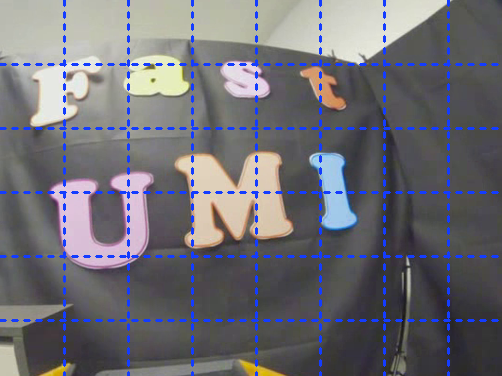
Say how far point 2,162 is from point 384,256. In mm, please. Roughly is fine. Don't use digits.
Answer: one thousand five hundred three millimetres
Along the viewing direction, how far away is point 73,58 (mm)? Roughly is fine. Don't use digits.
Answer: one thousand sixty millimetres
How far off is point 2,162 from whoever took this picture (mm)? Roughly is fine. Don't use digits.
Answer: eight hundred twelve millimetres
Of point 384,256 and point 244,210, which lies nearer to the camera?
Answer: point 244,210
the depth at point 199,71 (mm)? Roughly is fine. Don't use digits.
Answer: one thousand one hundred seventy-nine millimetres
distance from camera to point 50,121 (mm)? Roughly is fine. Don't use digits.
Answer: nine hundred sixteen millimetres
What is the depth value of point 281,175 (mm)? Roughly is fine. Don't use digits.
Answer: one thousand ninety-nine millimetres
